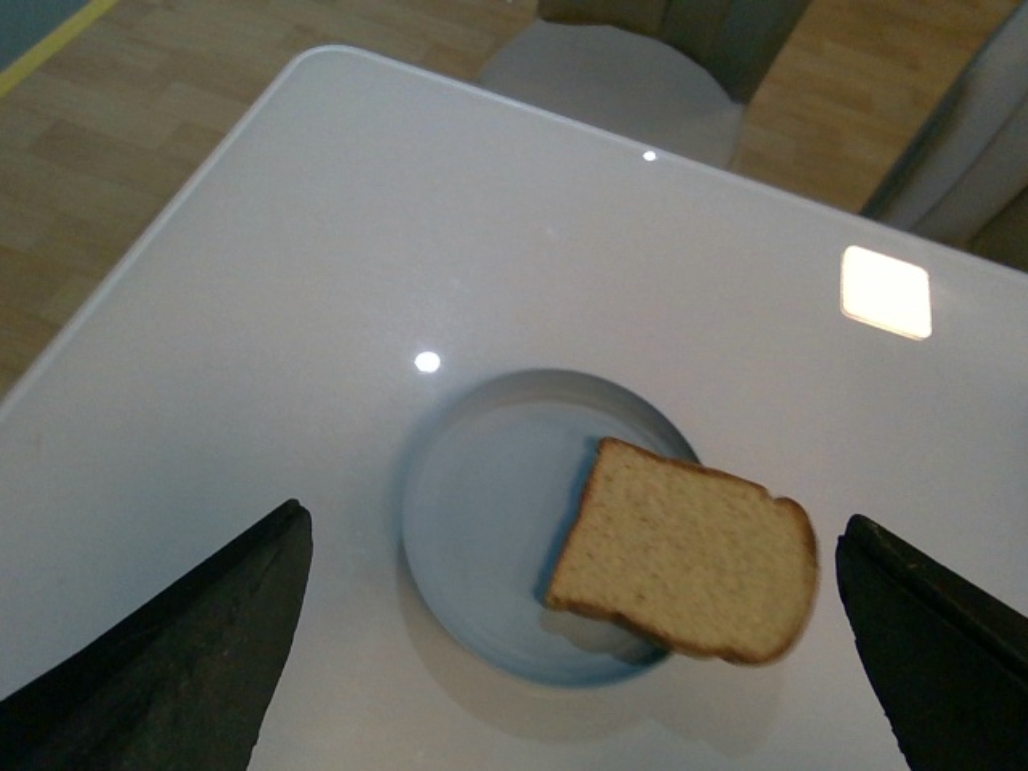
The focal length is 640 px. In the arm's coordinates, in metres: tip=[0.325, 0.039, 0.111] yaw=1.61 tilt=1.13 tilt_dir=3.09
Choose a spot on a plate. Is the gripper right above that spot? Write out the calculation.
Plate: at (474, 532)
Where the gripper would land: (419, 736)
Offset right in the picture ≈ 0.023 m
Offset up in the picture ≈ 0.114 m
Picture right, in the arm's axes = (cos(yaw), sin(yaw)) = (cos(1.61), sin(1.61)) = (-0.039, 0.999)
Picture up, in the arm's axes = (-sin(yaw), cos(yaw)) = (-0.999, -0.039)
Move = offset right * picture right + offset up * picture up = 0.023 * (-0.039, 0.999) + 0.114 * (-0.999, -0.039) = (-0.115, 0.019) m
Goal = tip + move = (0.325, 0.039) + (-0.115, 0.019) = (0.210, 0.058) m
Length of the move = sqrt((-0.115)^2 + 0.019^2) = 0.117 m
Lined up (within 0.02 m)? 0.117 >= 0.02, so no
